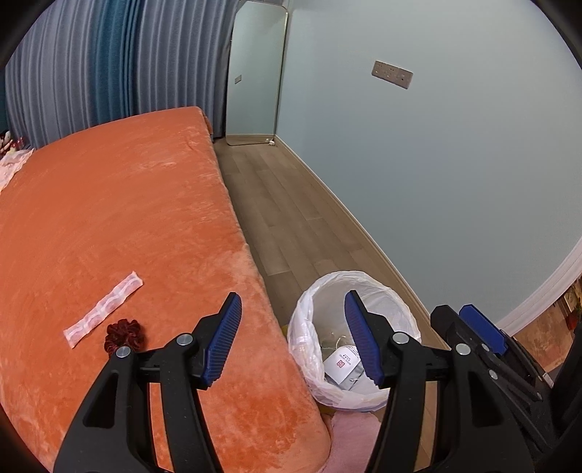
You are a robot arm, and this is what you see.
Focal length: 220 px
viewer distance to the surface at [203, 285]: 38.7 cm
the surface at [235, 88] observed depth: 161.6 cm
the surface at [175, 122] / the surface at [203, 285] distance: 99.8 cm
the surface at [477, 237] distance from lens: 65.5 cm
